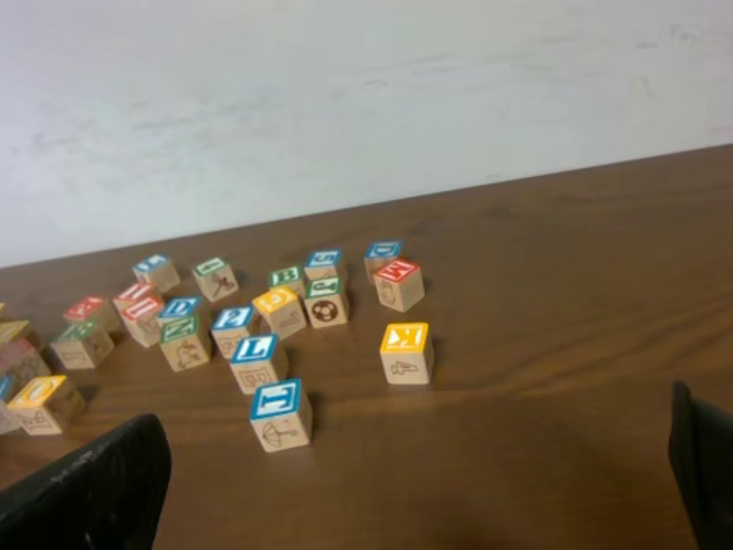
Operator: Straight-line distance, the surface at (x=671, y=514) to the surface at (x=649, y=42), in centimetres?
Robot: 51 centimetres
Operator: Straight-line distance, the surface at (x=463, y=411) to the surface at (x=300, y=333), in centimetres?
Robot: 16 centimetres
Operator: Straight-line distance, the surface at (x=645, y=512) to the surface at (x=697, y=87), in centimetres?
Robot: 52 centimetres
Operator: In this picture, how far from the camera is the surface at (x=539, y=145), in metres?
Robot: 0.58 metres
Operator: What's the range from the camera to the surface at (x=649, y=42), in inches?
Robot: 21 inches
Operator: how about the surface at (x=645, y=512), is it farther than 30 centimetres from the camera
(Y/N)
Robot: N
